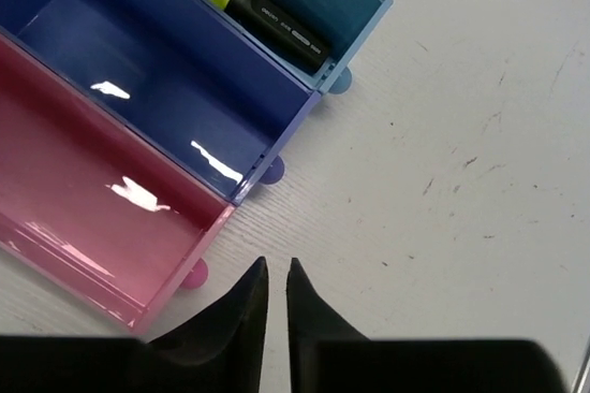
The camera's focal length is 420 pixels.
Q: Along the direction of approach, how far does the pink tray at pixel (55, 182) lie ahead of the tips?
A) 45 millimetres
B) 90 millimetres
A: B
Q: How much left-right adjustment before the fingers are lined up with the pink tray?
A) 136 millimetres left
B) 136 millimetres right
A: A
